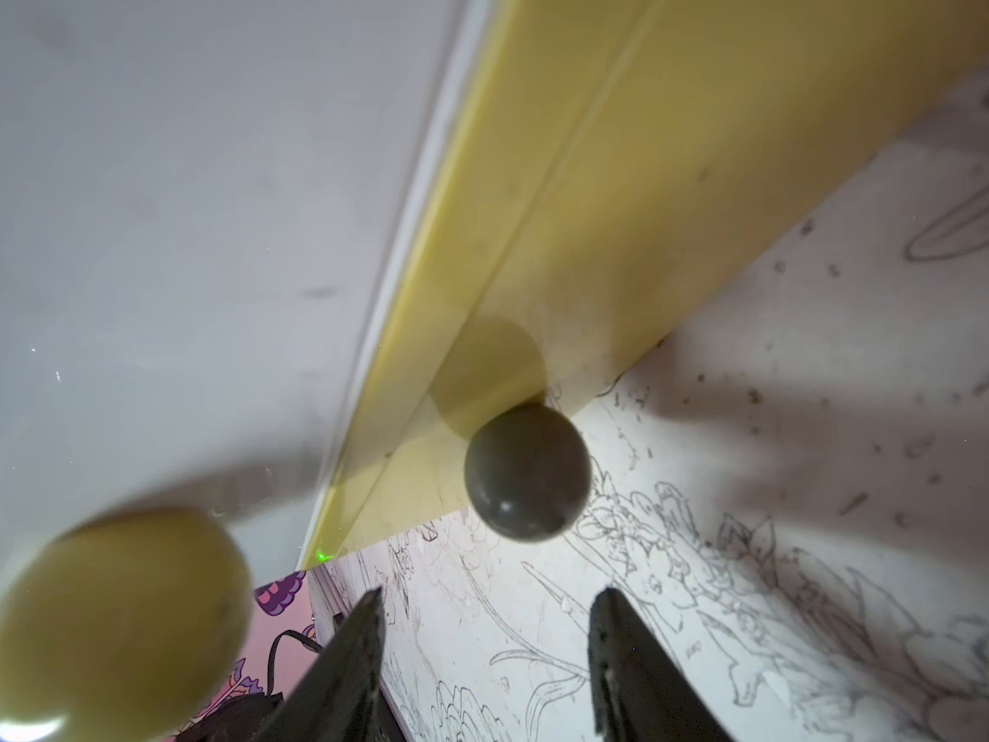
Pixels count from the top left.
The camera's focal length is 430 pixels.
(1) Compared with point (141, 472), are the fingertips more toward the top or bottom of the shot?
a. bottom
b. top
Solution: a
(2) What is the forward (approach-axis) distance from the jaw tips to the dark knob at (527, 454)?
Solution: 1.2cm.
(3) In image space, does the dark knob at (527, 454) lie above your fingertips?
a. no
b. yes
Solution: b
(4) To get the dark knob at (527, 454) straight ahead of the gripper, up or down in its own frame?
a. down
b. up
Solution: b
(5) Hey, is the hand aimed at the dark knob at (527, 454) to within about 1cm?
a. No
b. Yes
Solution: a
